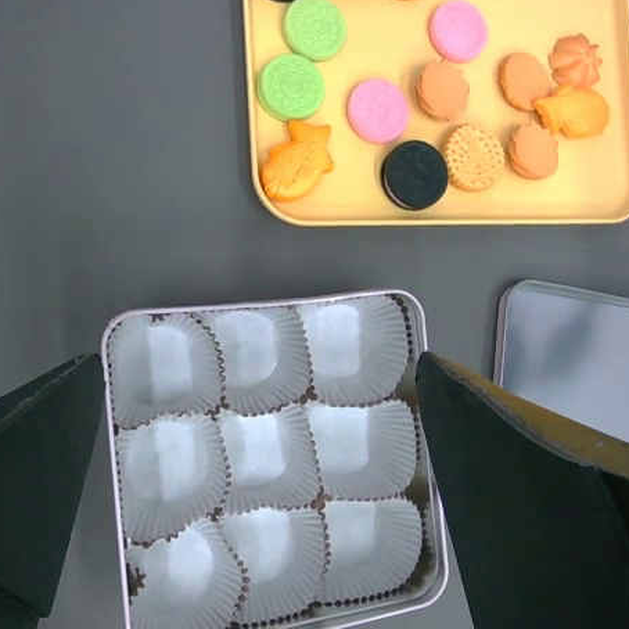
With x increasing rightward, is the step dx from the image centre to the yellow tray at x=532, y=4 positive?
Yes
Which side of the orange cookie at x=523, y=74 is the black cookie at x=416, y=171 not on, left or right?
Right
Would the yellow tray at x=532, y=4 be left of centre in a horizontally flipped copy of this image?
Yes
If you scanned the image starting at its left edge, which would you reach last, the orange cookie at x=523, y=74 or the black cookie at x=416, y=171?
The orange cookie
